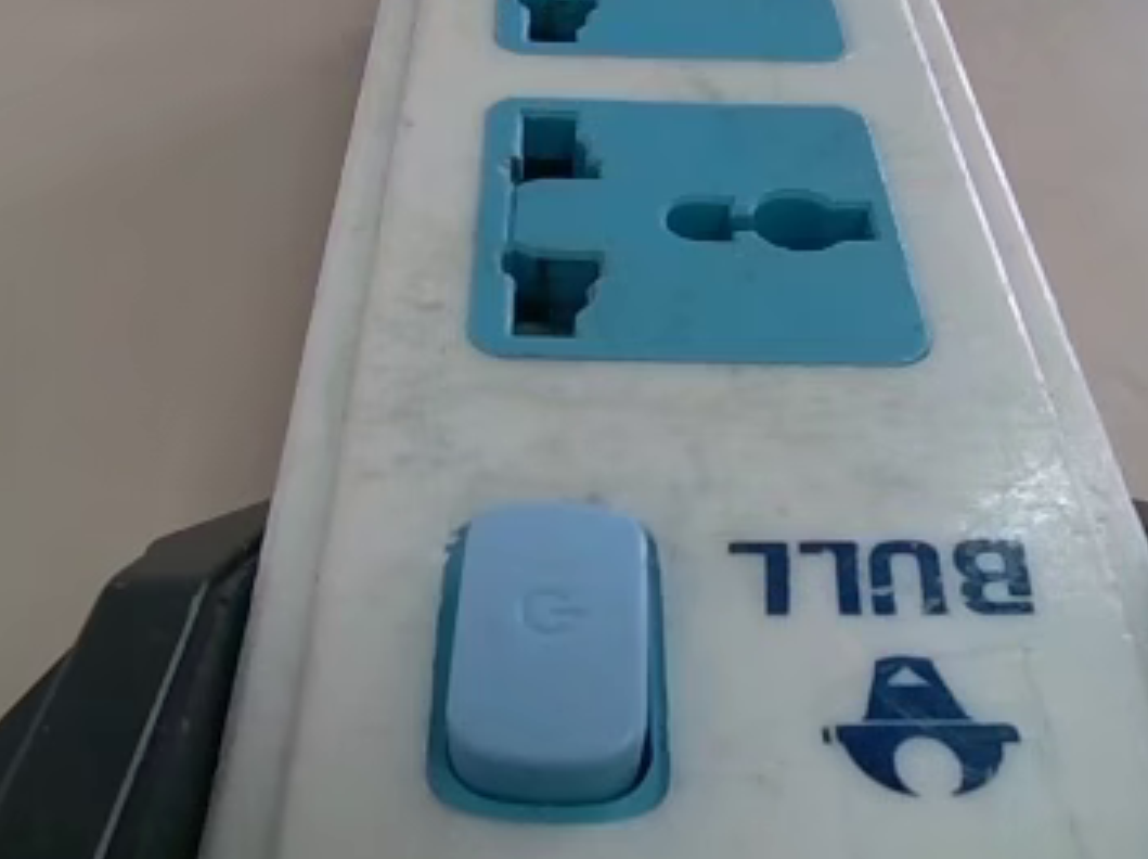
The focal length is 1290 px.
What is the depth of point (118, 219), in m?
0.159
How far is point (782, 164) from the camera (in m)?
0.104
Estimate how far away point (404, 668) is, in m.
0.072
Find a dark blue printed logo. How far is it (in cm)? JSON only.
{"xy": [915, 701], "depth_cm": 7.1}
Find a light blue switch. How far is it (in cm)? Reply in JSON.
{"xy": [554, 587], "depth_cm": 7.2}
